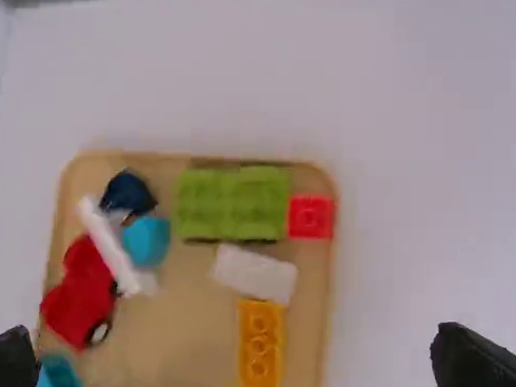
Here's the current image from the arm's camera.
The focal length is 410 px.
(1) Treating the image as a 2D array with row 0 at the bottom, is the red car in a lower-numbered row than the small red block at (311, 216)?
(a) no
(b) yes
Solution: b
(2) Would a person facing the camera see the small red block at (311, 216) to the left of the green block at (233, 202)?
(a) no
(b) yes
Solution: b
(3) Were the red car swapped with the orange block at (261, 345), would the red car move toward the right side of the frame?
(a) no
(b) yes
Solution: b
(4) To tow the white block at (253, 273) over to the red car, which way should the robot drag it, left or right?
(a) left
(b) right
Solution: a
